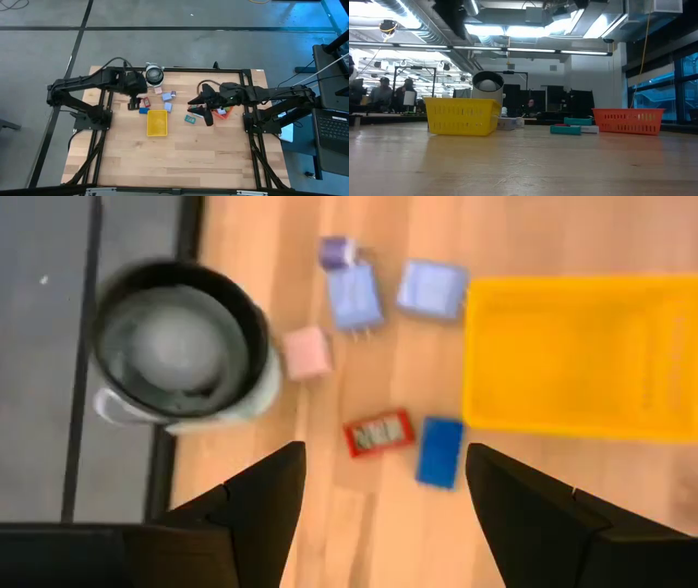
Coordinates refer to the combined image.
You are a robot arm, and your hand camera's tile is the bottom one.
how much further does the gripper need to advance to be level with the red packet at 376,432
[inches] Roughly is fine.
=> The red packet at 376,432: 8 inches.
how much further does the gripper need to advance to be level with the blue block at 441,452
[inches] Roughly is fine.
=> The blue block at 441,452: 7 inches.
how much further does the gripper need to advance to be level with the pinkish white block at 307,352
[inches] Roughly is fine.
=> The pinkish white block at 307,352: 9 inches.
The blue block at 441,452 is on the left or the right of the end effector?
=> For the blue block at 441,452, it's right.
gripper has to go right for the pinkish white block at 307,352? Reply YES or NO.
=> NO
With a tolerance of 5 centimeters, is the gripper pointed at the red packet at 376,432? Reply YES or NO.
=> NO
